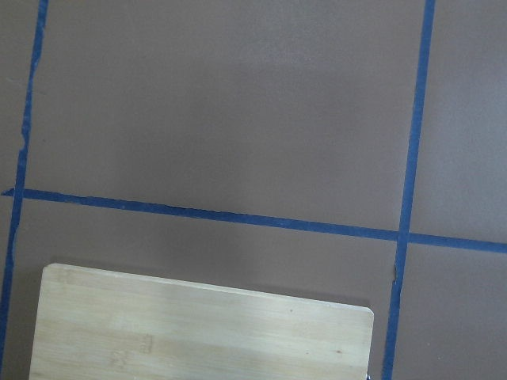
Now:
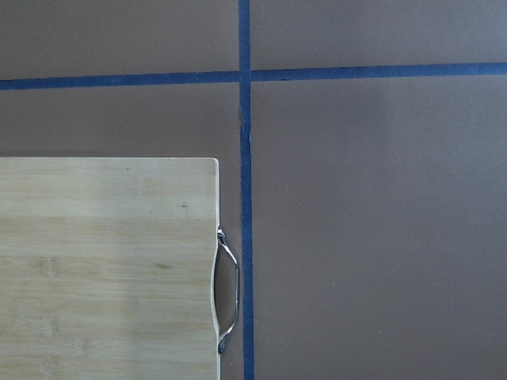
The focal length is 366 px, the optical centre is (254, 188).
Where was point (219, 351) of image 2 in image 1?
out of view
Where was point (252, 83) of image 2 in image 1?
[409, 244]
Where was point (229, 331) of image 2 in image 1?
out of view
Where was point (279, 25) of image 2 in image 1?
[438, 197]
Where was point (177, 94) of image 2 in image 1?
[339, 245]
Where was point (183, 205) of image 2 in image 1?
[338, 351]
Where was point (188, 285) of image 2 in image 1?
out of view
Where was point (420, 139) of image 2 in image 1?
out of view
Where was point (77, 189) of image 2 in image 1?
[239, 322]
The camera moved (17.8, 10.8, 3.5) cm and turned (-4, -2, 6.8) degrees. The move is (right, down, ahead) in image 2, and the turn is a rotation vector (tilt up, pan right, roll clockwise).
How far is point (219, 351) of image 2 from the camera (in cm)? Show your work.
Match in image 1: out of view, so can't triangulate
Depth by eye: about 34.6 cm
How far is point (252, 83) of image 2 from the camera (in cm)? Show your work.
Match in image 1: (409, 244)
Lens distortion: small
With the camera's turn undone = (409, 244) rotated by (4, 2, -6.8) degrees = (427, 199)
Disparity in x = 427 - 252 = 175 px
Pixels from centre = 427 - 254 = 173 px
Depth = (focal length * move right - pixels from centre * move ahead) / disparity = (366 * 17.8 - 173 * 3.5) / 175 = (6514.8 - 605.5) / 175 = 5909.3 / 175 = 33.8 cm
